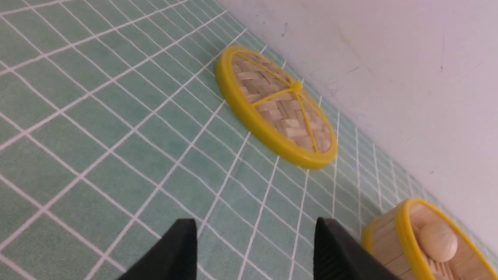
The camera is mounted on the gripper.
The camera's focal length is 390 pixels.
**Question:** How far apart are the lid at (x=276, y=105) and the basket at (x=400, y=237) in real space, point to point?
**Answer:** 22 centimetres.

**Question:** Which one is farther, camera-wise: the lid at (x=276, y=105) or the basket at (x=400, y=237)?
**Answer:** The lid.

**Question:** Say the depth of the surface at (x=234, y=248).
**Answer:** 31 centimetres.

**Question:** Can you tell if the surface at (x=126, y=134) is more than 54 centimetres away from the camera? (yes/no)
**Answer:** No.

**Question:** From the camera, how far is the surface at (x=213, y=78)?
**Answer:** 50 centimetres.

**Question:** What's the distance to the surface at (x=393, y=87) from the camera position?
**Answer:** 78 centimetres.

